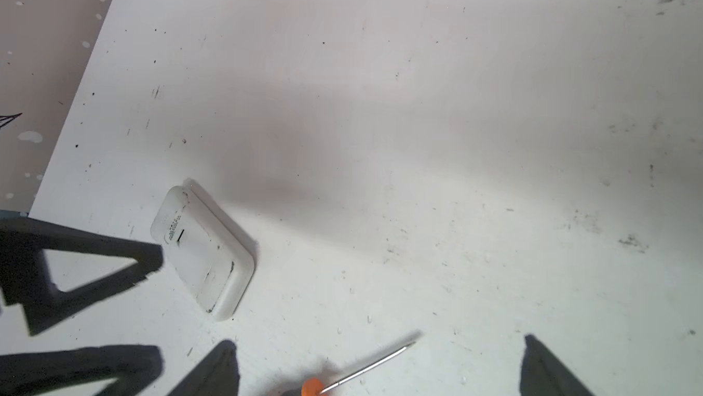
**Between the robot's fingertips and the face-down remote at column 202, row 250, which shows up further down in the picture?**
The robot's fingertips are further down in the picture.

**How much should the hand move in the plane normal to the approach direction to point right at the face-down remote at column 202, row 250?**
The gripper should go 148mm left and 111mm down.

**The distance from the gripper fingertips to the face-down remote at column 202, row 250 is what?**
About 251mm straight-line.

